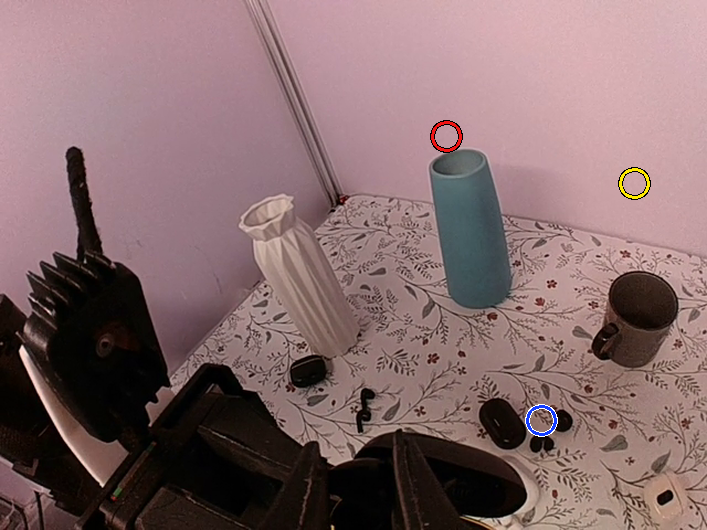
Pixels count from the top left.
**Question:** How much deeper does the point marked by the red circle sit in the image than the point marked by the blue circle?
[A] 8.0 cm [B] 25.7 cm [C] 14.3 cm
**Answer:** B

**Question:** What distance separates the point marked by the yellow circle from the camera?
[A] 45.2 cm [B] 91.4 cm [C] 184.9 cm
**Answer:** A

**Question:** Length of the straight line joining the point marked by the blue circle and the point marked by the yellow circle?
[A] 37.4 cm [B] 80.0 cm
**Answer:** A

